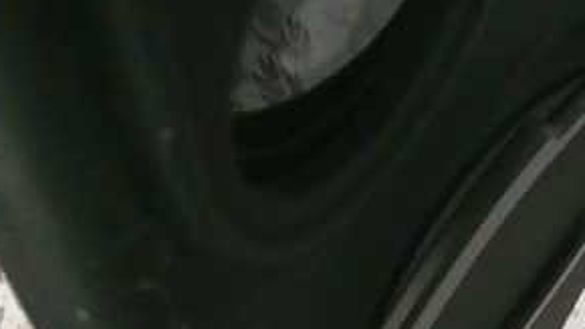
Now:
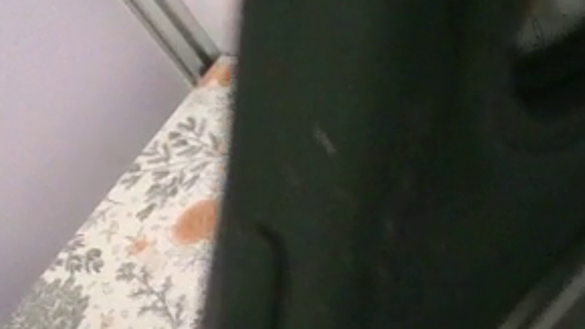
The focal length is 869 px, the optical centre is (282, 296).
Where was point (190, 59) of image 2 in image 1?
hidden
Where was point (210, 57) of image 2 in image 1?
hidden
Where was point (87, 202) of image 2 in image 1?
out of view
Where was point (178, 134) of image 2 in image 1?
hidden
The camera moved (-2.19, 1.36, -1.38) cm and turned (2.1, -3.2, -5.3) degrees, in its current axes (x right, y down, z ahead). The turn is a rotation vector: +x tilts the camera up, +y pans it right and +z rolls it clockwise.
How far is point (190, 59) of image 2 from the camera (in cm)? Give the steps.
In image 1: hidden, so can't triangulate
Depth by eye ≈ 76.8 cm
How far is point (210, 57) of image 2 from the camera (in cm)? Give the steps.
In image 1: hidden, so can't triangulate
Depth by eye ≈ 76.8 cm
